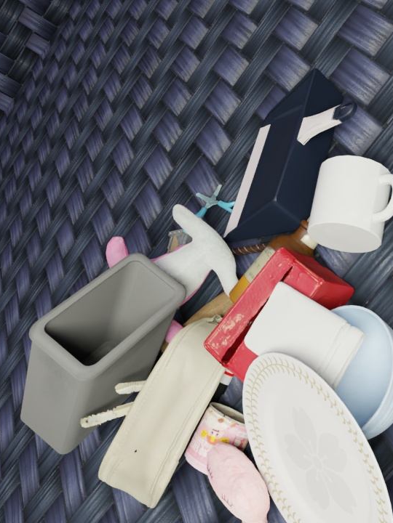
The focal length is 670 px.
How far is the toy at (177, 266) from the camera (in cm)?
100.4
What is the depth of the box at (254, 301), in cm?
80.0
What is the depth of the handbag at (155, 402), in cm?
88.2
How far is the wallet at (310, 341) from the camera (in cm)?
70.5
